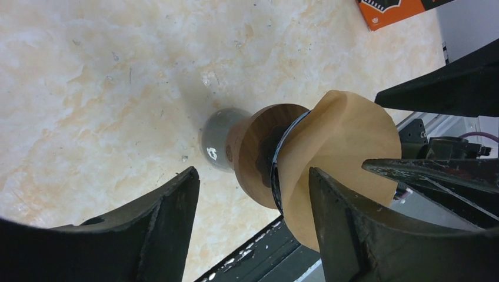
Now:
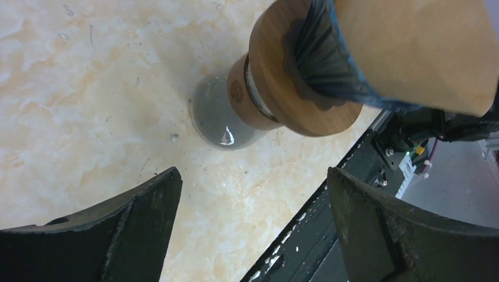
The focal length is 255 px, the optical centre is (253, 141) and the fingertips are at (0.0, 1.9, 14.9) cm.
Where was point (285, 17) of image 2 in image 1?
[266, 126]
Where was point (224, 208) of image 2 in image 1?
[215, 213]
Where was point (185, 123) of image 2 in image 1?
[194, 147]
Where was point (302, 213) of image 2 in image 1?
[277, 221]
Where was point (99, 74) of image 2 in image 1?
[133, 108]
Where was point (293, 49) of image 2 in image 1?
[266, 155]
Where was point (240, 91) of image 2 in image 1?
[231, 155]
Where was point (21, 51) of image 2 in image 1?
[80, 91]
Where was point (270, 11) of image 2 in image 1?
[255, 121]
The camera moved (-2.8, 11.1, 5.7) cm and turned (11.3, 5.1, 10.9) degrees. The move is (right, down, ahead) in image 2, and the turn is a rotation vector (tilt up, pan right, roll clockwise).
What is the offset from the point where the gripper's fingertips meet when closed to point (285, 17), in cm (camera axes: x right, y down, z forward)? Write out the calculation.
Match in image 1: (266, 126)
Lens distortion: small
With the camera's turn undone = (266, 126) rotated by (-11.3, -5.1, -10.9) degrees = (245, 176)
Shift in y = 176 - 17 = 159 px
Pixels from centre = 176 - 141 = 35 px
Depth = (focal length * move down - pixels from centre * move ahead) / shift = (255 * 11.1 - 35 * 5.7) / 159 = (2830.5 - 199.5) / 159 = 2631 / 159 = 16.5 cm
Right of the camera = (x - centre x) * depth / focal length = (285 - 253) * 16.5 / 255 = 2.1 cm
Down from the camera = (y - centre y) * depth / focal length = (17 - 141) * 16.5 / 255 = -8.0 cm
Offset = (right, down, depth) - fingertips = (2.1, -8.0, 16.5) - (0.0, 1.9, 14.9) = (2.1, -9.9, 1.6) cm
Between the fingers? no
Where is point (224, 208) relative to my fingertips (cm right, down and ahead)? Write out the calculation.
Match in image 1: (215, 213)
Lens distortion: small
With the camera's turn undone = (215, 213) rotated by (-11.3, -5.1, -10.9) degrees = (208, 282)
Shift in y = 282 - 208 = 74 px
Pixels from centre = 282 - 141 = 141 px
Depth = (focal length * move down - pixels from centre * move ahead) / shift = (255 * 11.1 - 141 * 5.7) / 74 = (2830.5 - 803.7) / 74 = 2026.8 / 74 = 27.4 cm
Right of the camera = (x - centre x) * depth / focal length = (224 - 253) * 27.4 / 255 = -3.1 cm
Down from the camera = (y - centre y) * depth / focal length = (208 - 141) * 27.4 / 255 = 7.2 cm
Offset = (right, down, depth) - fingertips = (-3.1, 7.2, 27.4) - (0.0, 1.9, 14.9) = (-3.1, 5.3, 12.5) cm
Between the fingers? no
